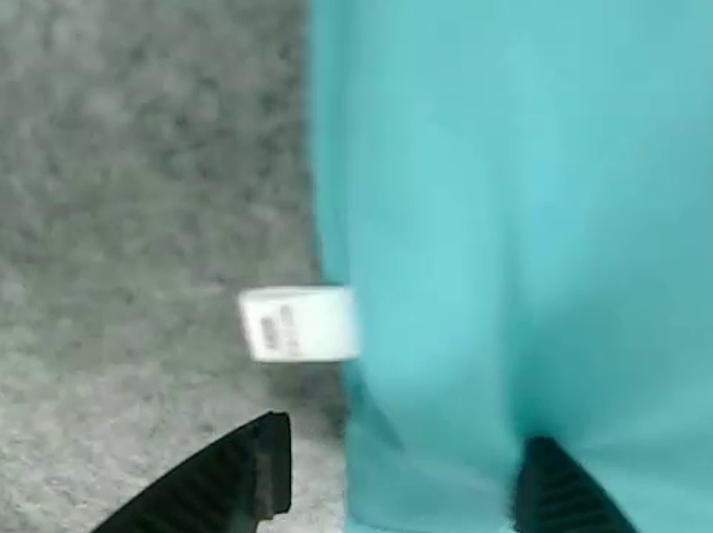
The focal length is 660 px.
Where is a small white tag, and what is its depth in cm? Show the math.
Position in the image: (299, 325)
Edge pixels: (241, 324), (355, 324)
Size in the image = 355 - 241 = 114 px
Physical size ≈ 1.7 cm
Distance from the camera = focal length * physical size / size in the image = 660 * 1.7 / 114 = 9.8 cm
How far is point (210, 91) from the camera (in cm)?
7.3
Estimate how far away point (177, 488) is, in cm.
10.2
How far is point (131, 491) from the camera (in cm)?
15.0
